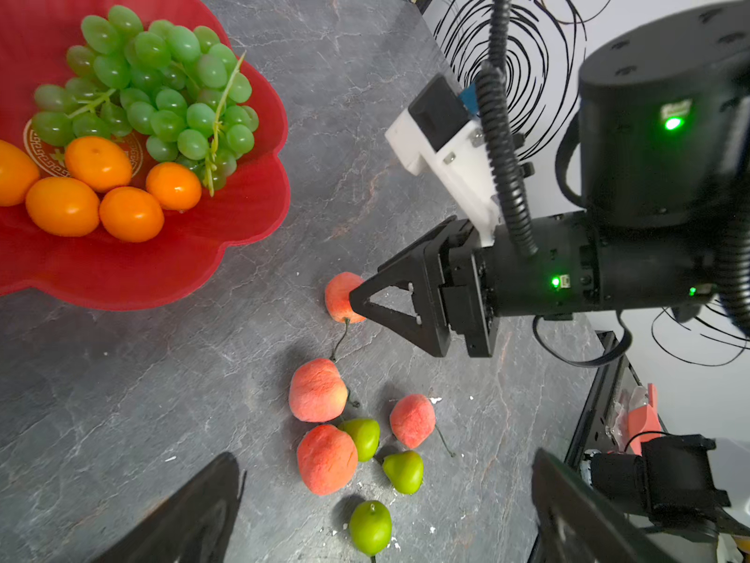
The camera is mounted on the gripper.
From the fingertips, the distance to the pears comes to 172mm.
